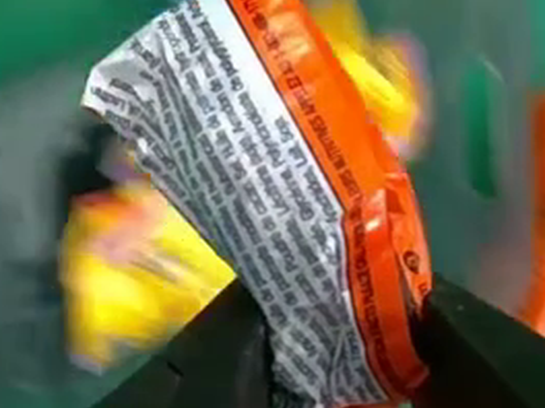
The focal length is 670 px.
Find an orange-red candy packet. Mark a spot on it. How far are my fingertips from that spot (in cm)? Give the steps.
Where the fingertips would meet: at (329, 308), depth ≈ 10.9 cm
Orange-red candy packet: at (277, 188), depth ≈ 8.3 cm
Forward = object depth - fingertip depth = 8.3 - 10.9 = -2.6 cm
Right of the fingertips ≈ -0.9 cm
Down from the fingertips ≈ -1.9 cm
Straight-line distance = √(forward² + right² + down²) = √((-2.6)² + (-0.9)² + (-1.9)²) = 3.3 cm
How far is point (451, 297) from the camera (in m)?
0.09
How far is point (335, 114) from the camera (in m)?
0.09
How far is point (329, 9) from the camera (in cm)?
24.9
